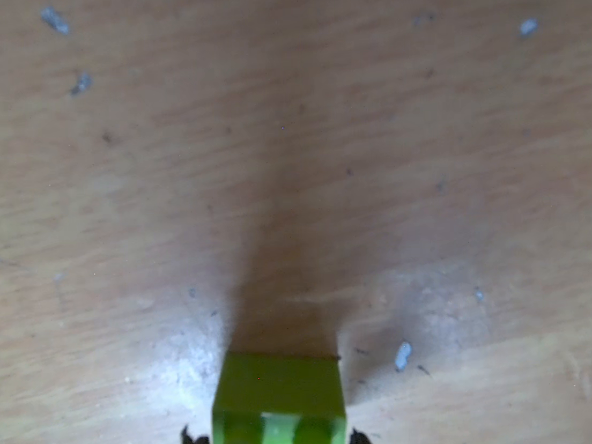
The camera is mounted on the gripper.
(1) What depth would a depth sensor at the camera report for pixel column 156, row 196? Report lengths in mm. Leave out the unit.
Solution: 83
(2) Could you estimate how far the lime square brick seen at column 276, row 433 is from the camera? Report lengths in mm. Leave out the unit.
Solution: 81
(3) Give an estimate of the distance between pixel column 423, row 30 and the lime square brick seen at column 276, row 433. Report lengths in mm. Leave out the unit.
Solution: 86
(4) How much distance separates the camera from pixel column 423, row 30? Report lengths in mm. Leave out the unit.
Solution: 75
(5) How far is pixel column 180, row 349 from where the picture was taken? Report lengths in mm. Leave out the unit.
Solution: 96
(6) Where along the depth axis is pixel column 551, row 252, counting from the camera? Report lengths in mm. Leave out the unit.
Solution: 89
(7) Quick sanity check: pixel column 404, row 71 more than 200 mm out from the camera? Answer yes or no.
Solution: No.
